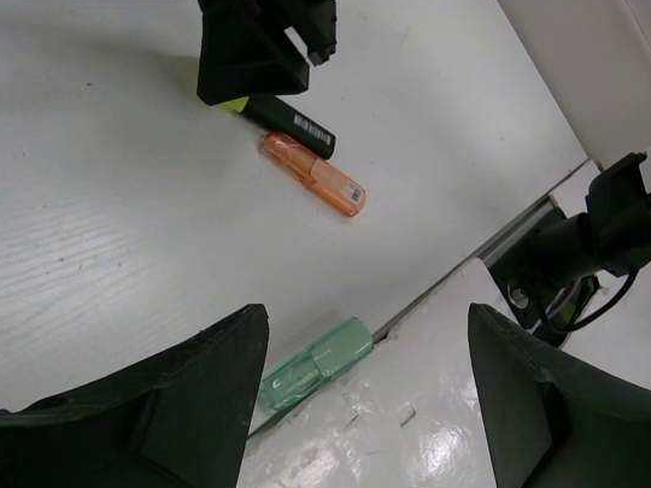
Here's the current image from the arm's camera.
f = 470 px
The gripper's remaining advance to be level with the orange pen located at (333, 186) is 17.7 centimeters.
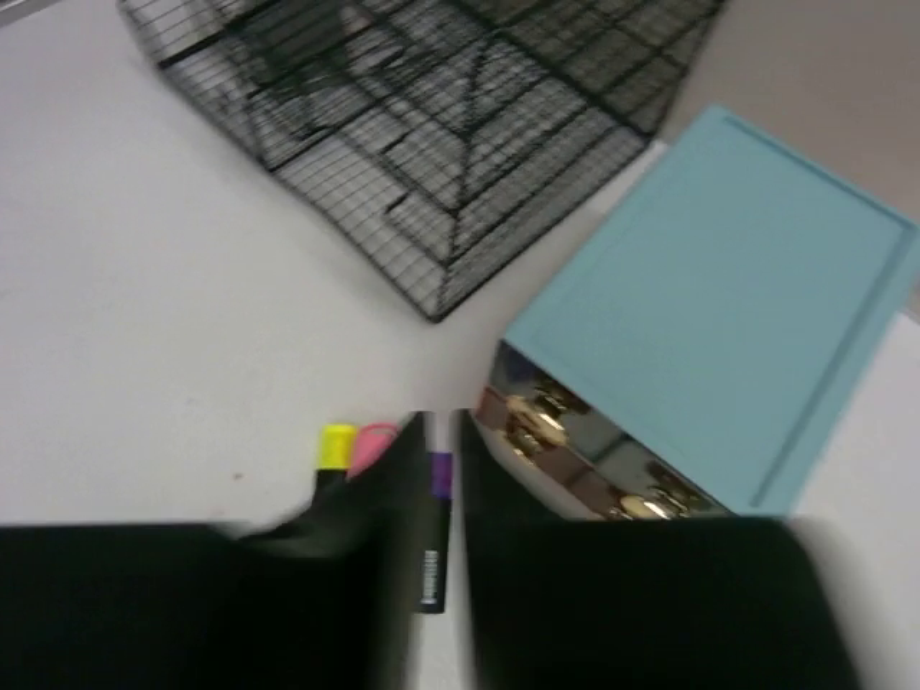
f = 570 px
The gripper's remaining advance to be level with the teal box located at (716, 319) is 12.8 centimeters.
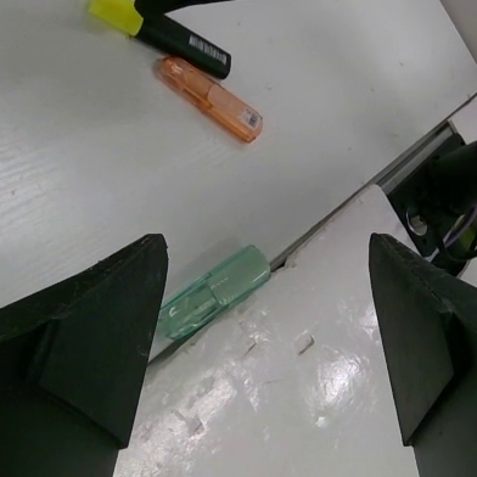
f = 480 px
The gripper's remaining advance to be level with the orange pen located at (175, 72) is 18.6 centimeters.
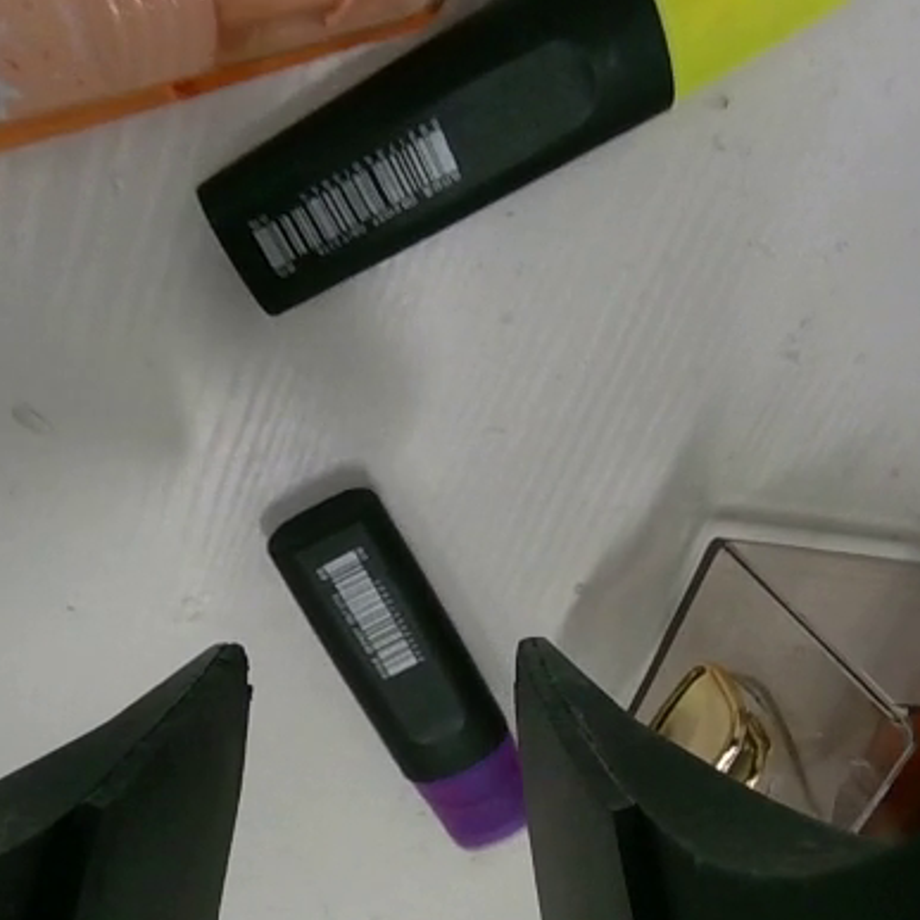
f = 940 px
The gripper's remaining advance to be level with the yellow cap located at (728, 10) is 6.8 centimeters.
